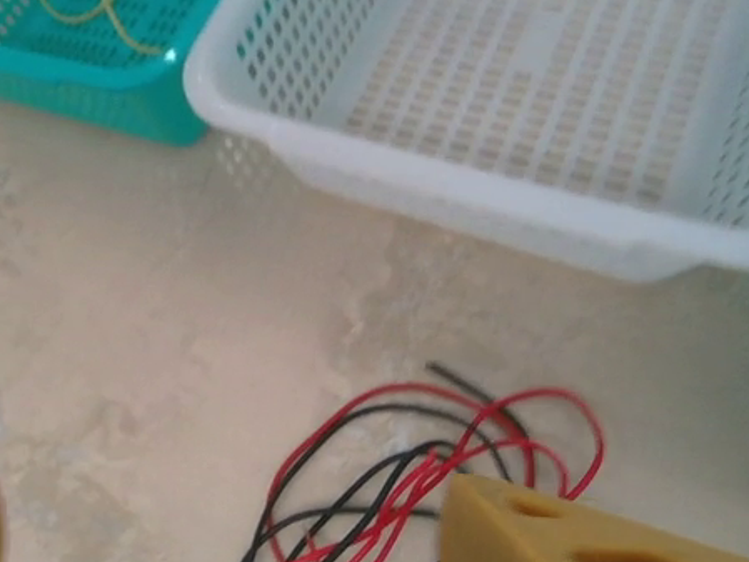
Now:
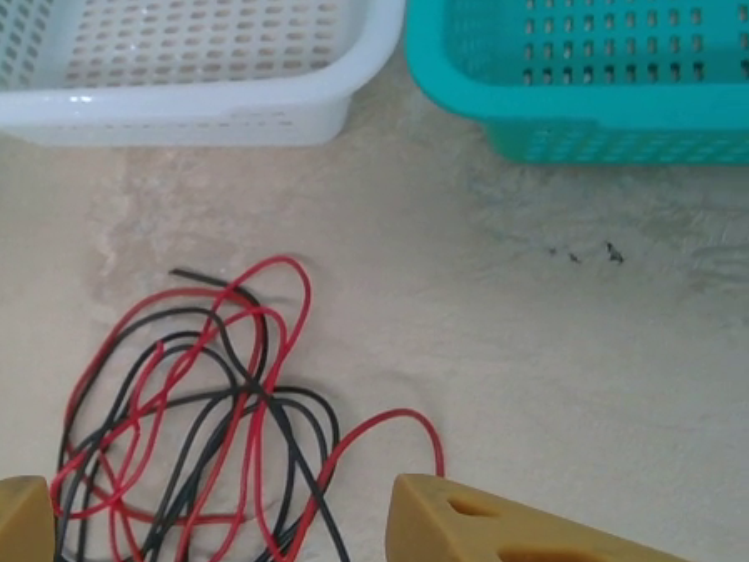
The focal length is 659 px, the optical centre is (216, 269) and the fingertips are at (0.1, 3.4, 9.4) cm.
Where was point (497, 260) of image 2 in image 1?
out of view
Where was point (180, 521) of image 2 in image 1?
out of view
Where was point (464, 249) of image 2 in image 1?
out of view
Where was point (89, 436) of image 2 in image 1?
[296, 513]
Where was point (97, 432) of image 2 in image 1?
[308, 514]
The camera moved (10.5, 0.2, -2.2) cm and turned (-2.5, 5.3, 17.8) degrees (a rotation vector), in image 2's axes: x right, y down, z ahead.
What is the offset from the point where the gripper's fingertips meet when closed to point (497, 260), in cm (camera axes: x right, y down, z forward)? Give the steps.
In image 1: out of view, so can't triangulate
Estimated depth ≈ 30.6 cm
Right of the camera ≈ 13.2 cm
Down from the camera ≈ -0.4 cm
From the fingertips = (right, down, depth) - fingertips = (13.2, -0.4, 30.6) - (0.1, 3.4, 9.4) = (13.1, -3.8, 21.2) cm
Would closing now pinch that exact spot? no
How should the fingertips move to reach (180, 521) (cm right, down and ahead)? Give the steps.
In image 1: out of view, so can't triangulate
Estimated depth ≈ 30.7 cm
Right of the camera = (x - centre x) * depth / focal length = (180 - 216) * 30.7 / 659 = -1.7 cm
Down from the camera = (y - centre y) * depth / focal length = (521 - 269) * 30.7 / 659 = 11.7 cm
From the fingertips = (right, down, depth) - fingertips = (-1.7, 11.7, 30.7) - (0.1, 3.4, 9.4) = (-1.8, 8.3, 21.3) cm
Would closing now pinch that exact spot? no
